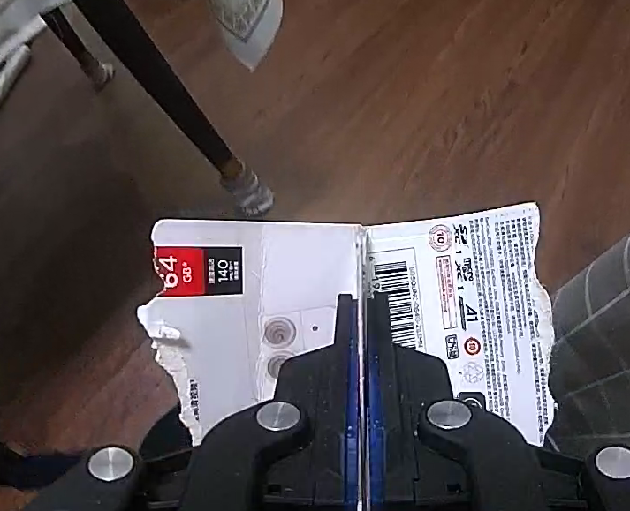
Taking 43 cm as the threshold, is the point at (387,25) beyond it from the camera? (yes/no)
yes
Taking 200 cm as the threshold, is the point at (32,366) beyond it from the camera? (yes/no)
no
Taking 80 cm as the threshold, is the point at (554,285) beyond it from the camera? (yes/no)
no
Taking 30 cm as the threshold, is the point at (321,341) beyond it from the camera? (yes/no)
no
